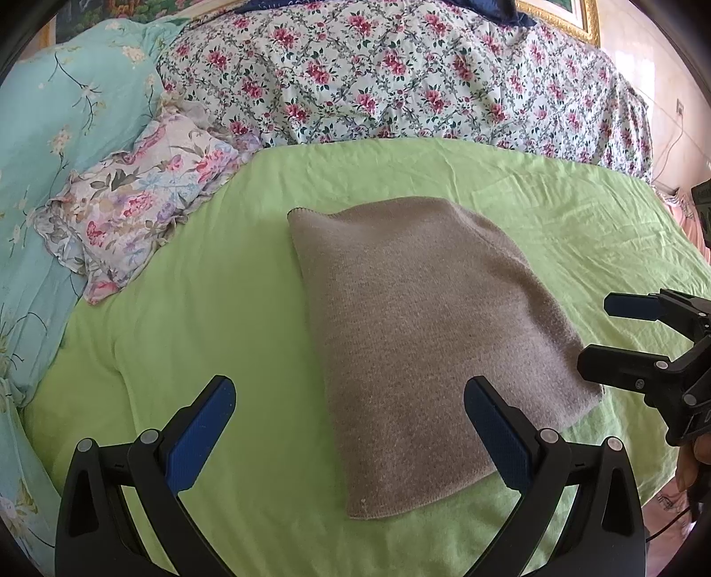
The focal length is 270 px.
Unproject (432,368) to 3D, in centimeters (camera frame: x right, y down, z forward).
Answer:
(5.5, 4.7, 17.2)

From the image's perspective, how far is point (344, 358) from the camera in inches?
7.07

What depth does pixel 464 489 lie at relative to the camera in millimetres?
148

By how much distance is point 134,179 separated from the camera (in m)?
0.323

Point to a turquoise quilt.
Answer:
(66, 132)

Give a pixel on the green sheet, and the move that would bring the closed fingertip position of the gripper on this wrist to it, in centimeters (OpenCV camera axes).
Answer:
(200, 310), offset (-17.3, -1.9, 15.4)

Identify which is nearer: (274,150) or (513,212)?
(513,212)

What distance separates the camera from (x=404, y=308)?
20.0cm

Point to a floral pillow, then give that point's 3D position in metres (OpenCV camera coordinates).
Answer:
(142, 213), at (-0.335, -0.136, 0.333)

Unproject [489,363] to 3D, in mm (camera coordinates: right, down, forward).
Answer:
(100, 47, 174)

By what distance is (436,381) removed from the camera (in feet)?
0.550

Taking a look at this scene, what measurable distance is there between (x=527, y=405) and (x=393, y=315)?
0.123 metres

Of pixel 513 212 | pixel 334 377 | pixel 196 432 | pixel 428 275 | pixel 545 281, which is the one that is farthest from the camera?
pixel 513 212

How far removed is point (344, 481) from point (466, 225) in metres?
0.266

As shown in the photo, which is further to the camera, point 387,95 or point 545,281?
point 387,95

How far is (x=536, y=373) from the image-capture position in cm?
17.3

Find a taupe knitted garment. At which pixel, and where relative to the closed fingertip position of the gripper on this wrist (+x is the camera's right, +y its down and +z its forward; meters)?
(426,337), offset (0.054, -0.007, 0.055)

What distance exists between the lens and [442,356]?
17.7 centimetres

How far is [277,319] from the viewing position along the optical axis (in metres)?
0.268

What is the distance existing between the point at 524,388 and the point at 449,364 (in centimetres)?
6.6

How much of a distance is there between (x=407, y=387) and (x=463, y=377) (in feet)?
0.131
